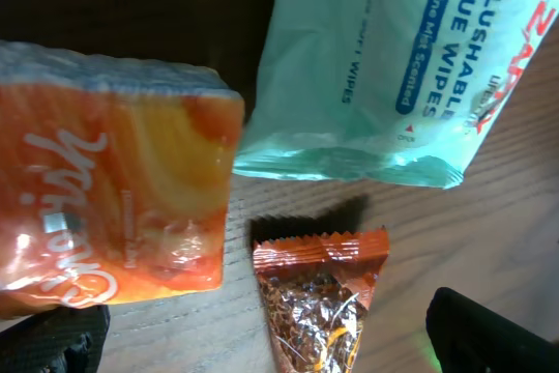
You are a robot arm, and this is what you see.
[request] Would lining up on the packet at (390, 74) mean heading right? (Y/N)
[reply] Y
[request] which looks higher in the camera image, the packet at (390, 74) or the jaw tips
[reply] the packet at (390, 74)
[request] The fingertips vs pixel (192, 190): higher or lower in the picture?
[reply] lower
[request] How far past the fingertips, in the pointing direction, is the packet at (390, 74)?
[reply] 0.4 in
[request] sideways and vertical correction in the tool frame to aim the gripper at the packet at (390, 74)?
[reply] right: 1.2 in, then up: 2.4 in
